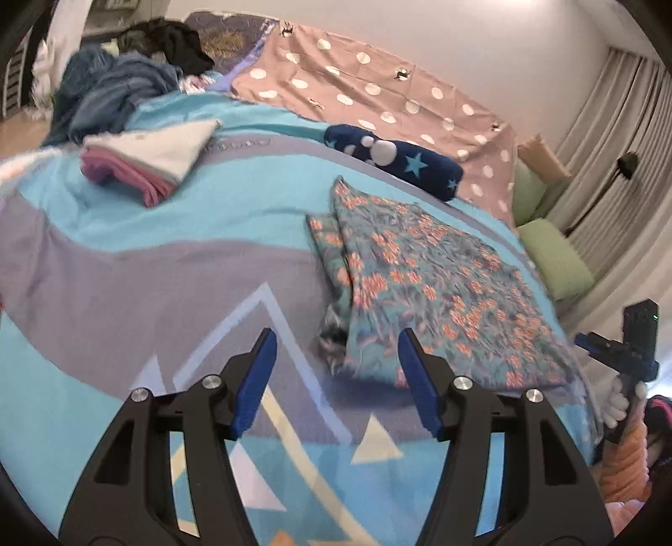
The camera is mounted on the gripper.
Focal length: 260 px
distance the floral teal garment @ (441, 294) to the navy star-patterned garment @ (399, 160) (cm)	39.0
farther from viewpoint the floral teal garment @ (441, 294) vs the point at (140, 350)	floral teal garment @ (441, 294)
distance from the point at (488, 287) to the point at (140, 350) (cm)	43.8
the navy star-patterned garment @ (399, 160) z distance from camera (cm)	55.2
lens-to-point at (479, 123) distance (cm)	106.8
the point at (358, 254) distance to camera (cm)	24.8
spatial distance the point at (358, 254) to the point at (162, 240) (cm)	22.1
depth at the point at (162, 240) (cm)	24.7
